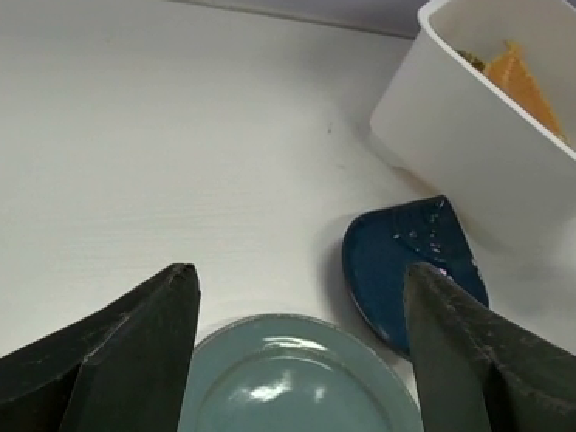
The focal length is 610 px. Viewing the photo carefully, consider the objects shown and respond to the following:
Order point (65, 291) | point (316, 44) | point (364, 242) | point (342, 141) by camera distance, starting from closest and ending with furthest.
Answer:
1. point (65, 291)
2. point (364, 242)
3. point (342, 141)
4. point (316, 44)

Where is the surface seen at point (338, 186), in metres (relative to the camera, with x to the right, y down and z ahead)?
(0.053, -0.031, 0.636)

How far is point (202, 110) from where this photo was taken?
616mm

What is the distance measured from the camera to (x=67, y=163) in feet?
1.685

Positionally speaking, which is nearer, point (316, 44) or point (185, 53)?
point (185, 53)

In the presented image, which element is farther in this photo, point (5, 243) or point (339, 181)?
point (339, 181)

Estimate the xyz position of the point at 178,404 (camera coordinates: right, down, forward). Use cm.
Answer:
(-2.4, 4.2, 13.5)

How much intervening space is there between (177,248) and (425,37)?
30.4 centimetres

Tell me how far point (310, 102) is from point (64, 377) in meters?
0.636

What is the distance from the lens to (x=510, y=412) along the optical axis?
0.218ft

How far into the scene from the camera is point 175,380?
0.131 m

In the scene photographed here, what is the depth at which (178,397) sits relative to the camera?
0.135 m

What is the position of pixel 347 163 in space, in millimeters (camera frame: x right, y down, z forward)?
(66, -58, 664)

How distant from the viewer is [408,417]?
488 mm

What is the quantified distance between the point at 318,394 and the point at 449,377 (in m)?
0.396

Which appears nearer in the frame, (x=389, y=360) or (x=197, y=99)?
(x=389, y=360)

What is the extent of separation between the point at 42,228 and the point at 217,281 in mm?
141

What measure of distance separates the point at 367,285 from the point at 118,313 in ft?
1.465

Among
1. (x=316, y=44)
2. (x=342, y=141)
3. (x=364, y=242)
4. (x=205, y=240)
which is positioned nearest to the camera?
(x=205, y=240)

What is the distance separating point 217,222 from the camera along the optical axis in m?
0.543

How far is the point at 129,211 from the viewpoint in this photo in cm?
51.1

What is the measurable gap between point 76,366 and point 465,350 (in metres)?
0.056

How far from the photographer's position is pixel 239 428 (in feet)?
1.431
